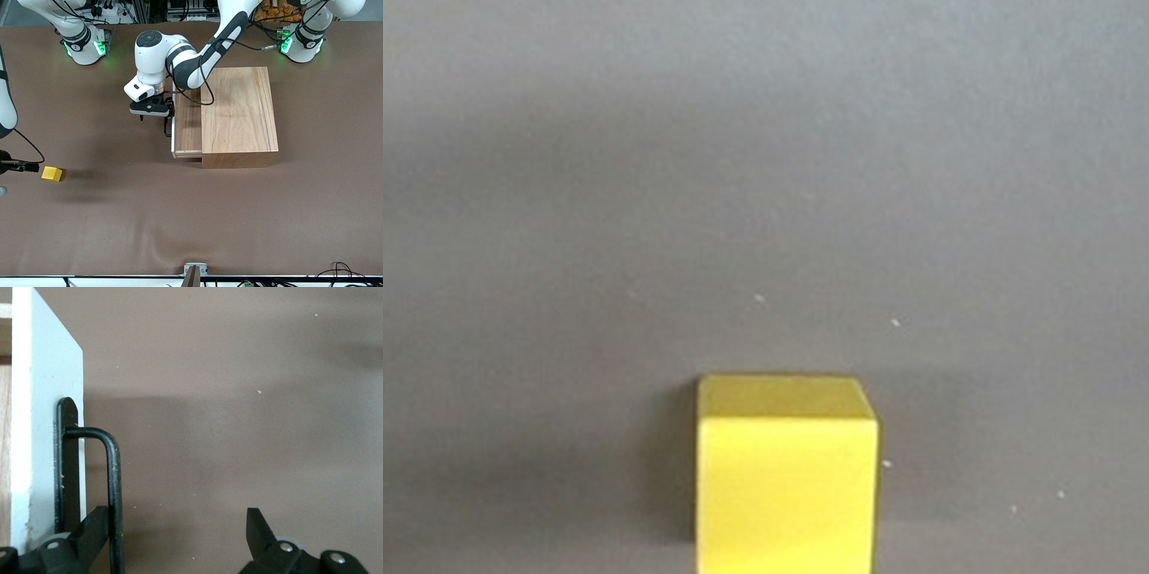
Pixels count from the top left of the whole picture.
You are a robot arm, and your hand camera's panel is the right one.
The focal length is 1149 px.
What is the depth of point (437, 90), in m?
0.345
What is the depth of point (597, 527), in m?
0.381
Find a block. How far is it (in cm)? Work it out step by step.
Pixel: (786, 483)
Edges: (697, 480), (878, 480)
Apparent size = 878 − 697 = 181 px
True size ≈ 5.2 cm
Depth = focal length × true size ÷ apparent size = 1149 × 5.2 ÷ 181 = 33.0 cm
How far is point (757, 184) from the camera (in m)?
0.355
